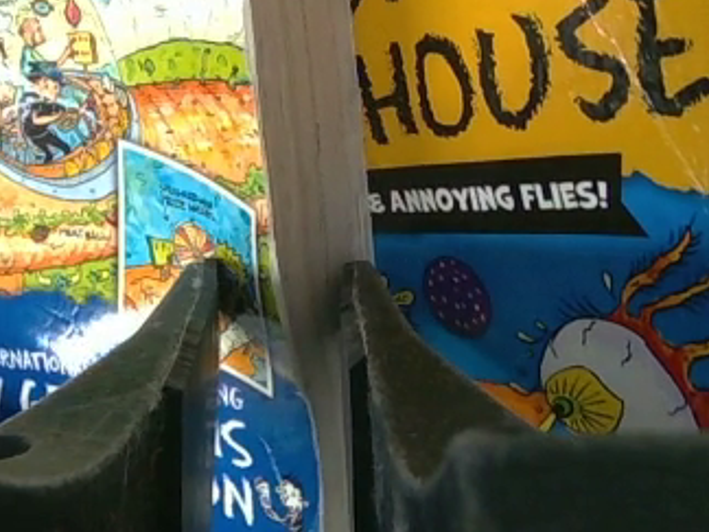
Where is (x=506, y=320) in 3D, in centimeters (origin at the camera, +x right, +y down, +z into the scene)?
(2.4, 0.8, 13.8)

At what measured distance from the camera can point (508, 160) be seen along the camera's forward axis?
0.126m

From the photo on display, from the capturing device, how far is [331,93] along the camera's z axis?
0.439ft

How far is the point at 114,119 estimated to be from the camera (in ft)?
0.480

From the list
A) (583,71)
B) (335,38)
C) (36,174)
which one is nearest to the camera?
(583,71)

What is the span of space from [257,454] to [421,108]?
69 millimetres

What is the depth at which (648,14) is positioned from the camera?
0.102m

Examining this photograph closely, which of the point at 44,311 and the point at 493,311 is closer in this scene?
the point at 493,311

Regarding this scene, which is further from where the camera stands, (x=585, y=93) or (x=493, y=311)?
(x=493, y=311)

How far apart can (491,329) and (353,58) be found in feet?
0.161

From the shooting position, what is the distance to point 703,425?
0.120m

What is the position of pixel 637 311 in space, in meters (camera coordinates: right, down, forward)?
(0.039, 0.006, 0.121)

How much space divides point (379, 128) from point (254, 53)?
0.028 meters

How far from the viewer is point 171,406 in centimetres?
9.3

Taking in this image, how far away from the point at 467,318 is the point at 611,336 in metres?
0.026

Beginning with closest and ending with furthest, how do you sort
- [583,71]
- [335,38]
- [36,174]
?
[583,71]
[335,38]
[36,174]

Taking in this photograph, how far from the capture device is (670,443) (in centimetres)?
3.5

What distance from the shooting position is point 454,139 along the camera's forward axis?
0.132 metres

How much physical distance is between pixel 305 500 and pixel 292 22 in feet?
0.271

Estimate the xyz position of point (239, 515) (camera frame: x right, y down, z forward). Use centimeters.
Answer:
(-2.2, 4.7, 16.8)

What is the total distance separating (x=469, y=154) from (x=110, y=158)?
0.211ft

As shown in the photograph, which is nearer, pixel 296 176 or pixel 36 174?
pixel 296 176

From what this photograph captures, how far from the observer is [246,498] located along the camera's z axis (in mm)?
165
